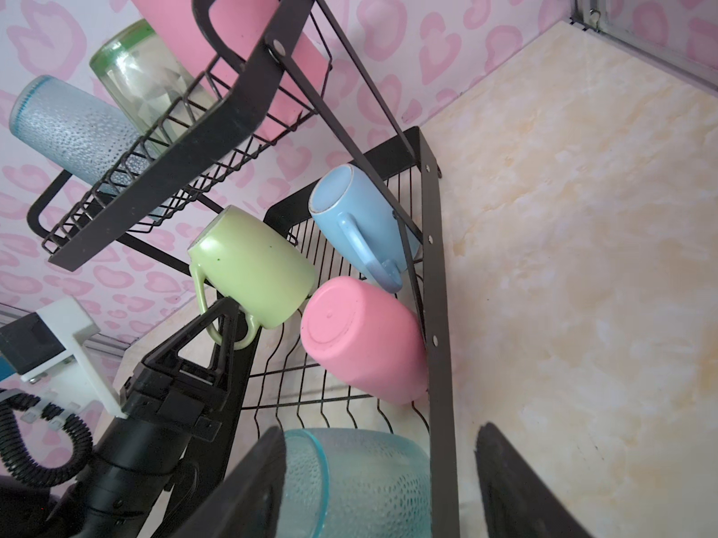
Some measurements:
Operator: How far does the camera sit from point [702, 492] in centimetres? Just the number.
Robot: 15.6
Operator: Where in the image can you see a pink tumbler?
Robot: [364, 339]
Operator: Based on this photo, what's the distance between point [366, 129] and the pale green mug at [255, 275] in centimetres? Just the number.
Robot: 34.0
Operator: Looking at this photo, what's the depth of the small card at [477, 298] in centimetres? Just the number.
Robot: Small card not found
